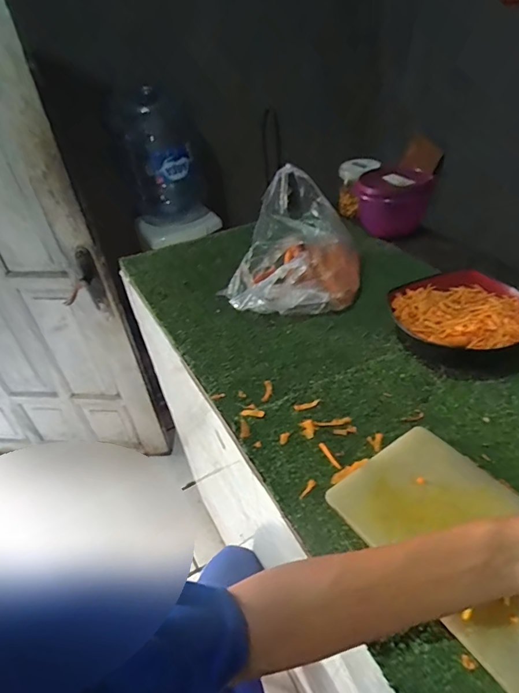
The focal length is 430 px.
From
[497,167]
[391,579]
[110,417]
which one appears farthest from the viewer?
[110,417]

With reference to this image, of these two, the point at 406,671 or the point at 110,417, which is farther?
the point at 110,417

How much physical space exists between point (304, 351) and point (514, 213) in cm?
125.8

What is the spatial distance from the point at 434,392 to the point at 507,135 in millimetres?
1304

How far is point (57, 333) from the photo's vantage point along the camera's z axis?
1482 mm

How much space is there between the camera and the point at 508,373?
57.2 centimetres

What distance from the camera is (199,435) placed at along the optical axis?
5.425 feet

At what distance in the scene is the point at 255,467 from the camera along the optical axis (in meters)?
0.494

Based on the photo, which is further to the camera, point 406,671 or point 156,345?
point 156,345

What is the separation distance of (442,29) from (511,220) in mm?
951

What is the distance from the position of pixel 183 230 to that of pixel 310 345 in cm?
119.7

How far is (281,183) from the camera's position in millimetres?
814

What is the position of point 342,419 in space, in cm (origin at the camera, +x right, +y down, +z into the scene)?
(10.2, 9.0, 53.5)

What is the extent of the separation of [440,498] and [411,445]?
6.3 cm

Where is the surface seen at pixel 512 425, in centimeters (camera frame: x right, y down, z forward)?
(29.5, 9.2, 50.6)

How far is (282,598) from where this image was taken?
319 mm

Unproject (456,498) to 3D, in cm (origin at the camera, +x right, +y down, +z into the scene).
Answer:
(19.7, 15.2, 43.4)

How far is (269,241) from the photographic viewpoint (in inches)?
31.46

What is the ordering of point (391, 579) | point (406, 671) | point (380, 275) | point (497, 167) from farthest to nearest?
point (497, 167) > point (380, 275) > point (406, 671) > point (391, 579)

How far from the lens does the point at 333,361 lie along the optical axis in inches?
24.73

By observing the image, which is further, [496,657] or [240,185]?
[240,185]

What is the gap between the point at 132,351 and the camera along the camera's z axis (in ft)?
4.833

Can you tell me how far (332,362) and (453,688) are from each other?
38.4cm
